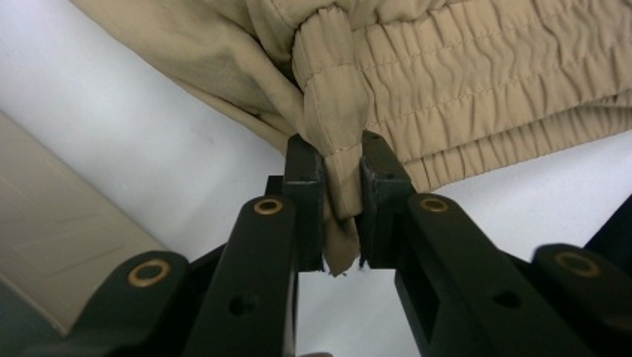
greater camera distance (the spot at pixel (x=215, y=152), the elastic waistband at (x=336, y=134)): the spot at pixel (x=215, y=152)
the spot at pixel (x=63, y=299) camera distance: 9.0cm
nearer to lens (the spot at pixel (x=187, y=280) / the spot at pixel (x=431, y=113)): the spot at pixel (x=187, y=280)
